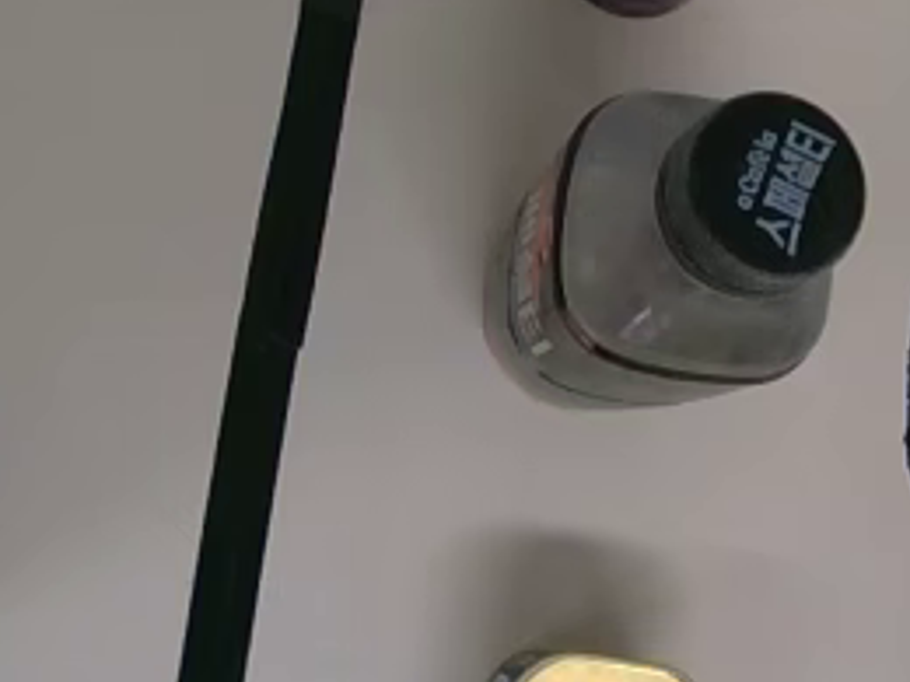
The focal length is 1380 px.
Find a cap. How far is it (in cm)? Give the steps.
Location: (761, 183)
Opposite edges: (691, 267), (834, 124)
Span in the image = √((834 - 691)² + (267 - 124)²) = 202 px
Actual span ≈ 4.2 cm
Distance = focal length × actual span / span in the image = 1380 × 4.2 / 202 = 28.7 cm
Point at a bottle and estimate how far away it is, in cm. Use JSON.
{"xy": [673, 250], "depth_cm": 28.5}
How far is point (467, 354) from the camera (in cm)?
42.0
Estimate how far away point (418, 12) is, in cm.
44.2
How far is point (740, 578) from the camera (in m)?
0.423
